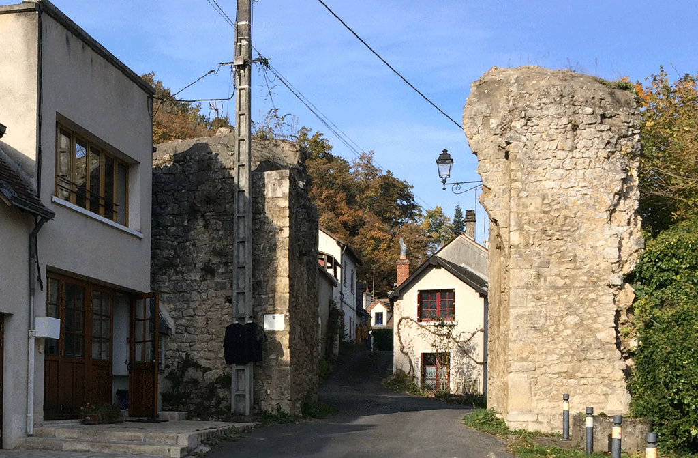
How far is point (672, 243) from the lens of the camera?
12.8 metres

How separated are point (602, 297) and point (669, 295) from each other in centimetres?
104

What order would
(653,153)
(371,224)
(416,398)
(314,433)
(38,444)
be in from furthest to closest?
(371,224) → (416,398) → (653,153) → (314,433) → (38,444)

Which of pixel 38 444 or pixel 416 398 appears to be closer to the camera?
pixel 38 444

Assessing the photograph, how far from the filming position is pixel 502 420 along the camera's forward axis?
542 inches

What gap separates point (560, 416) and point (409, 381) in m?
20.1

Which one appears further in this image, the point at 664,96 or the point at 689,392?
the point at 664,96

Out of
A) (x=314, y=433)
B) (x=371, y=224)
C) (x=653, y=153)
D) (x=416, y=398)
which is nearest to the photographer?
(x=314, y=433)

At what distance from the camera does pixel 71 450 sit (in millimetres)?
10391

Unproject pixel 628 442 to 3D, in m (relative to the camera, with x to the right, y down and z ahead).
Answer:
(4.18, 3.19, 11.53)

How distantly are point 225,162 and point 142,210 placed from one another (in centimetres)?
229

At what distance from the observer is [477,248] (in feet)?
118

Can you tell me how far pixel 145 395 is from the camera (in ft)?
47.2

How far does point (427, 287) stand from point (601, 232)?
2066 centimetres

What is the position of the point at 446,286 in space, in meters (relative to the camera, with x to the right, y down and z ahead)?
(4.22, 2.47, 33.31)

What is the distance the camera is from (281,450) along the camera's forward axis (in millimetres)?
10914

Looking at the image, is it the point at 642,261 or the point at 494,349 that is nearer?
the point at 642,261

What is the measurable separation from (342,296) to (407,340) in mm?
11064

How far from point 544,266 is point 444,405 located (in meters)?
11.1

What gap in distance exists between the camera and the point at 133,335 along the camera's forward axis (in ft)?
48.2

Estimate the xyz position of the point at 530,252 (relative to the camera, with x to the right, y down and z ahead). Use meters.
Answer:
(3.12, 0.41, 13.27)

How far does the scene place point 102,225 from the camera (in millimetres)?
13445

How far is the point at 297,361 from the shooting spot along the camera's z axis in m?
16.1
